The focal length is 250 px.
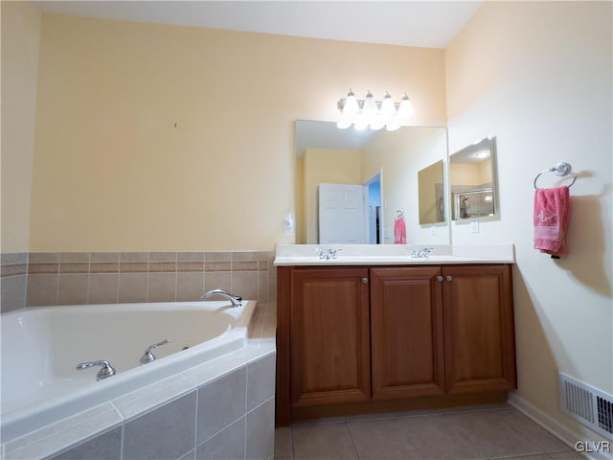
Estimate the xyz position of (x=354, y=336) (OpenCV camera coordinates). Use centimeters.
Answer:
(26, 58, 135)

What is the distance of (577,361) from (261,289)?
1.70 m

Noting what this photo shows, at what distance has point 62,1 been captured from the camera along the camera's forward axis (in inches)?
64.6

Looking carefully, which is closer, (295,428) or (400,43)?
(295,428)

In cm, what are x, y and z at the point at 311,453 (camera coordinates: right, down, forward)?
(2, 101, 113)

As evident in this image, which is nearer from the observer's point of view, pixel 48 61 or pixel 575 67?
pixel 575 67

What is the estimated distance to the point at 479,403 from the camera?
4.82ft

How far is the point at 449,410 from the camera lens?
1433mm

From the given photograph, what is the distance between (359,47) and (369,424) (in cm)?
258

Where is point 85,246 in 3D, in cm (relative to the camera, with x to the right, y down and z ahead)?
(-148, 11, 167)

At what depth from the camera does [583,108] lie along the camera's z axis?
43.6 inches

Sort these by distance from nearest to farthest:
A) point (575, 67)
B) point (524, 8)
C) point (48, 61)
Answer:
point (575, 67)
point (524, 8)
point (48, 61)

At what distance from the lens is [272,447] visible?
3.35 ft

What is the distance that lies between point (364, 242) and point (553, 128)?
3.89ft

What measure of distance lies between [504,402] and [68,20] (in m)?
3.77

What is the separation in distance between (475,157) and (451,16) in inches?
40.2

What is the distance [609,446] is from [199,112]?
278 cm

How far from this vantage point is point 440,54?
2064 mm

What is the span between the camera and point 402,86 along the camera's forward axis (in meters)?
2.01

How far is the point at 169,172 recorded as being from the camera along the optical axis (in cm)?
176

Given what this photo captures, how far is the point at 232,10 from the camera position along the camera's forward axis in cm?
171

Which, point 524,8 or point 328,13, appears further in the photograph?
point 328,13

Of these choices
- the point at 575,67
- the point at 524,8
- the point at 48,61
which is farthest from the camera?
the point at 48,61
